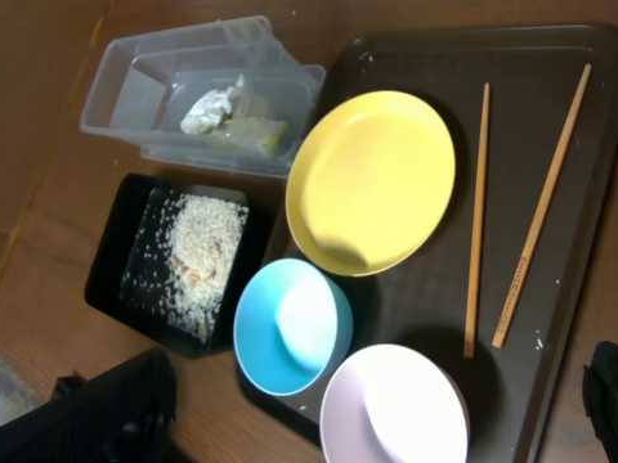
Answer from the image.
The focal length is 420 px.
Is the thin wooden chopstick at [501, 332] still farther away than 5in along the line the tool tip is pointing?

Yes

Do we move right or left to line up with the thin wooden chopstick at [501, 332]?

Right

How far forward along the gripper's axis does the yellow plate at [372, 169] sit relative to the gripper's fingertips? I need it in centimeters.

Approx. 33.1cm

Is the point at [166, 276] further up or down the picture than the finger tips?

Up

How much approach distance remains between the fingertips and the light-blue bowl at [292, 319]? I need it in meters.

Approx. 0.272m

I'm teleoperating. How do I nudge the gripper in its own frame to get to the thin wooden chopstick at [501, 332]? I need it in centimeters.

Right 9.7cm, down 13.3cm, forward 18.6cm

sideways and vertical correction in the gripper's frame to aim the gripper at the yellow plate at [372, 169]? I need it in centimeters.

Left 0.3cm, down 4.7cm

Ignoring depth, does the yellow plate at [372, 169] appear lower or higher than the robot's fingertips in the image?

Higher

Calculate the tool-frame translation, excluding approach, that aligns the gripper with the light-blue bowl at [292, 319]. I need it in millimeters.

Left 83mm, down 186mm

